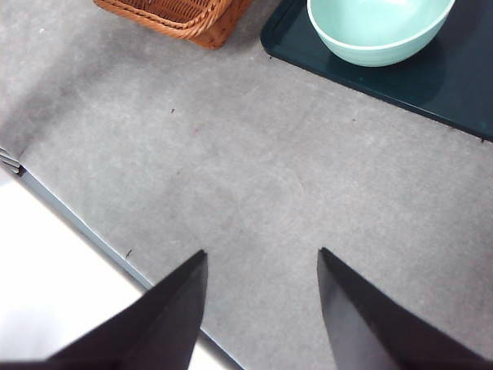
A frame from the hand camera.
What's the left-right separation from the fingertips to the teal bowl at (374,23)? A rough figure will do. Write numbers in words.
eleven centimetres to the right
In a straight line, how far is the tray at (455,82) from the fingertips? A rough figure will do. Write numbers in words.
twenty-seven centimetres
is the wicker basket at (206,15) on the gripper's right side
nope
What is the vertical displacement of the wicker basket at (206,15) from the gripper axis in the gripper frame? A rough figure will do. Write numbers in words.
nine centimetres up
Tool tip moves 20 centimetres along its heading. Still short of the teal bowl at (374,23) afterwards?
yep
